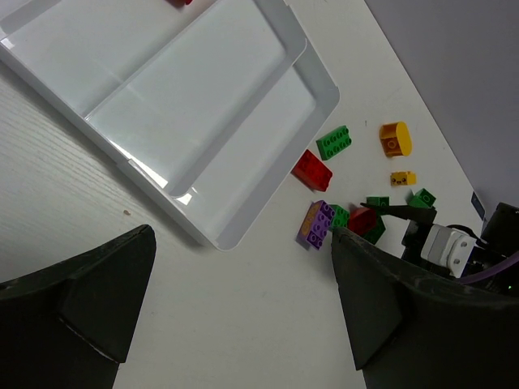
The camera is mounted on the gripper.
### how far the purple lego seen at column 319, row 216 from gripper fingers
(in millimeters) Roughly is fine. Write numbers in words.
three hundred one millimetres

### Still short of the white tray seen at column 206, row 109 after the jaws advance 100 millimetres straight ahead?
yes

### Which way is the white tray seen at column 206, row 109, left or right of the gripper jaws?
left

